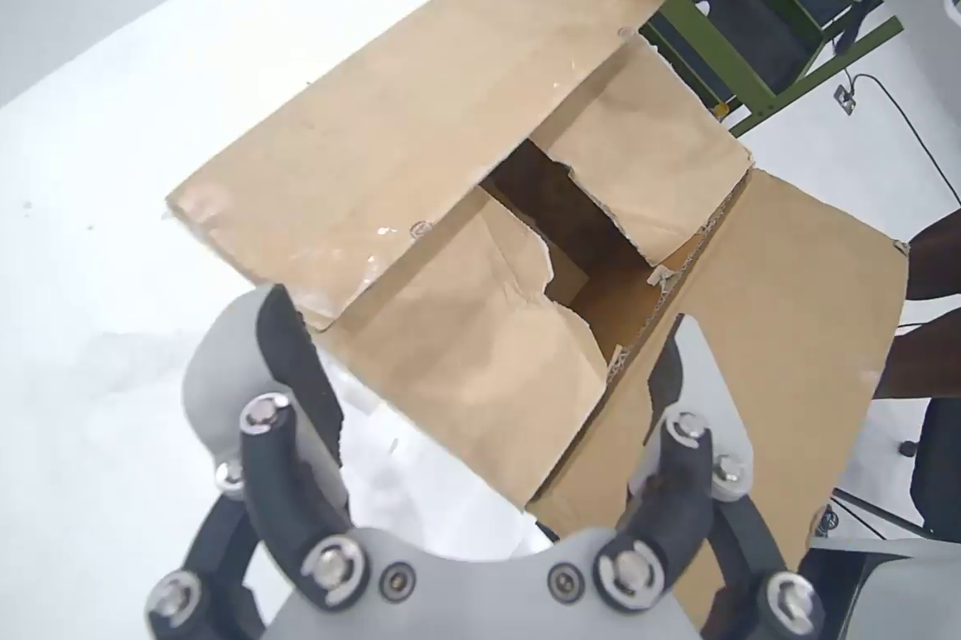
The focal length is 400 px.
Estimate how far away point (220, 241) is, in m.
0.18
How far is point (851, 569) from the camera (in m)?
0.59
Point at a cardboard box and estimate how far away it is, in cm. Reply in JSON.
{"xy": [494, 209], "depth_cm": 22.4}
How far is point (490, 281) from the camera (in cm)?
21.5
